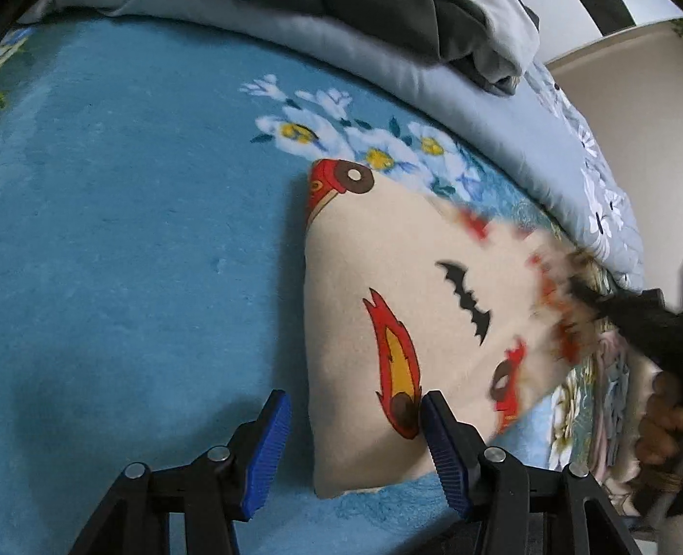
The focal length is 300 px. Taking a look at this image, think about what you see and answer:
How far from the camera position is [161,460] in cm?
10.9

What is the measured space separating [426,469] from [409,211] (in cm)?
13.8

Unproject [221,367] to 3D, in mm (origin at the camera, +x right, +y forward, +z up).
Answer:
(-62, 141, -45)

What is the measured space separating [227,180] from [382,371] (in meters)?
0.138

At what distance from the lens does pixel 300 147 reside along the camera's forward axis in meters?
0.197

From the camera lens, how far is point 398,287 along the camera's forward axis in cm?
14.3

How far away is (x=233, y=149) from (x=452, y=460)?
19.7 cm

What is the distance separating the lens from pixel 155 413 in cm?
11.6

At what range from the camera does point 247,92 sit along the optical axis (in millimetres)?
186

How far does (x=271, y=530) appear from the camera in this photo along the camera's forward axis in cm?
12.4

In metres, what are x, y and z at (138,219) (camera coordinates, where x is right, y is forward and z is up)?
(-0.110, 0.134, 0.035)

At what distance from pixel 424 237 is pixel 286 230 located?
3.19 inches

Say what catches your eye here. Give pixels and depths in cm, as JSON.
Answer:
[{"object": "cream printed garment", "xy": [407, 315], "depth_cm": 13.8}, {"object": "grey quilt", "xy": [445, 87], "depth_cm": 25.1}, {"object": "blue blanket", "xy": [129, 266], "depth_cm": 12.7}]

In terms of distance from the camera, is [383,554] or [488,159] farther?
[488,159]

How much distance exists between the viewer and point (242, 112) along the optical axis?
181mm

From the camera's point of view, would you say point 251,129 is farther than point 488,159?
No

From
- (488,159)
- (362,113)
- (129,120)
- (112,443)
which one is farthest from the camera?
(488,159)

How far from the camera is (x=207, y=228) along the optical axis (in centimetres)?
15.4
